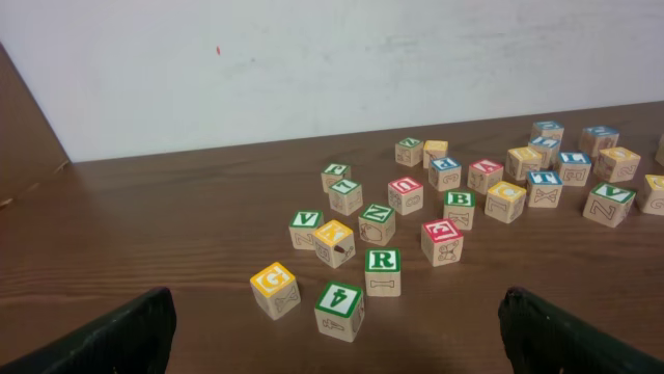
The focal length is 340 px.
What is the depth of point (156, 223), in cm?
43.7
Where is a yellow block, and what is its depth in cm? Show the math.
Pixel: (275, 276)
Edge pixels: (257, 288), (286, 270)
Size in pixels = √((286 - 257)² + (288 - 270)²) = 34 px
Physical size ≈ 2.9 cm
Depth = focal length × physical size / size in pixels = 340 × 2.9 / 34 = 29.0 cm
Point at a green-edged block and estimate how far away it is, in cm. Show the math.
Pixel: (381, 260)
Edge pixels: (365, 260), (399, 260)
Size in pixels = 399 - 365 = 34 px
Physical size ≈ 2.9 cm
Depth = focal length × physical size / size in pixels = 340 × 2.9 / 34 = 29.0 cm
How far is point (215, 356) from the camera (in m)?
0.266
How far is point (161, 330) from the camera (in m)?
0.090
